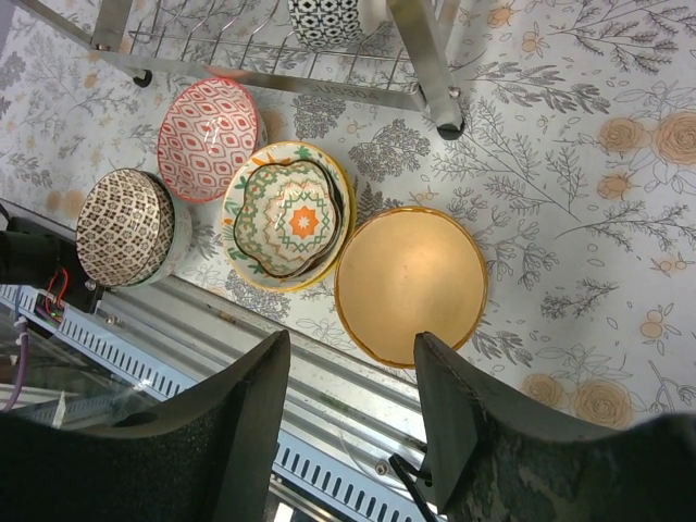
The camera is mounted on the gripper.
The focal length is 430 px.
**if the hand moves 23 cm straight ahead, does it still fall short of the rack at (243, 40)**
Yes.

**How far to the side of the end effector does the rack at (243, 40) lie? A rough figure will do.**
Left 12 cm.

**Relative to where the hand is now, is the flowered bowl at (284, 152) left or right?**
Left.

